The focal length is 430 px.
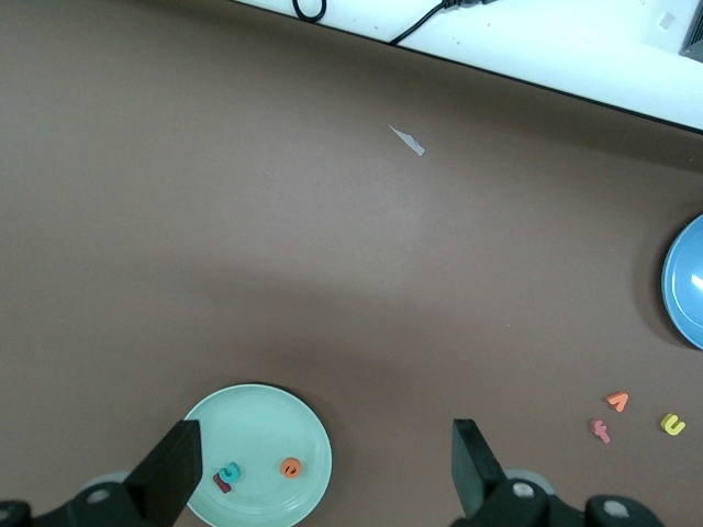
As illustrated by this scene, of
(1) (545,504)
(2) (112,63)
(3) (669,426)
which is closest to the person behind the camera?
(1) (545,504)

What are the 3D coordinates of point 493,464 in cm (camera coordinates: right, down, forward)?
(3.9, 5.5, 11.7)

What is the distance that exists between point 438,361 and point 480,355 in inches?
2.17

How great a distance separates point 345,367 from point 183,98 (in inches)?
15.37

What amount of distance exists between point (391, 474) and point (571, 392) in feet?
0.859

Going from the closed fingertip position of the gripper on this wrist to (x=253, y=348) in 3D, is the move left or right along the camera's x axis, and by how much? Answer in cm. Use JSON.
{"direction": "left", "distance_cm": 12.0}

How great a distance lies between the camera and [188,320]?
53.9 cm

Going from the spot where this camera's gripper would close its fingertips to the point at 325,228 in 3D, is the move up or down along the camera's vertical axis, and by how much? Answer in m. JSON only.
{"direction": "up", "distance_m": 0.112}

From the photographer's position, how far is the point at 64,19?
507 millimetres

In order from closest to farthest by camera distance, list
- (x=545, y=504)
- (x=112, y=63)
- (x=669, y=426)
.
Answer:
(x=545, y=504)
(x=112, y=63)
(x=669, y=426)

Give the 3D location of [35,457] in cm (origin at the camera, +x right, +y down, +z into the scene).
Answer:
(-41.3, 24.4, 54.6)

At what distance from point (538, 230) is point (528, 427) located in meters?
0.261

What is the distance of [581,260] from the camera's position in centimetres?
54.6

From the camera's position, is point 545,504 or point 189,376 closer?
point 545,504

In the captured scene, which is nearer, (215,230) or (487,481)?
(487,481)

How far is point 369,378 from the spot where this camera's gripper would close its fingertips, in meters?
0.395

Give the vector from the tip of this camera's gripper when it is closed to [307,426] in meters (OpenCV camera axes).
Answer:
(-0.051, 0.141, 0.380)

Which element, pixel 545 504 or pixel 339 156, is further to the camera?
pixel 339 156

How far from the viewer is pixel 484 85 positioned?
0.526 m

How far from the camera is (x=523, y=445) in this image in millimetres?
562

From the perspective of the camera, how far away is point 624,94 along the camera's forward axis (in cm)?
53.2

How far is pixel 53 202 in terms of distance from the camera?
0.523m

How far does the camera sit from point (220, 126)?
1.711 ft

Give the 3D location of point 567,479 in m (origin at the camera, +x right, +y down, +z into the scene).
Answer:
(0.286, 0.284, 0.567)

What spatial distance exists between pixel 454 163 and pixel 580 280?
0.224 m

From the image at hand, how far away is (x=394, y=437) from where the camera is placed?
21.93 inches

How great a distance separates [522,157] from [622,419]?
1.225ft
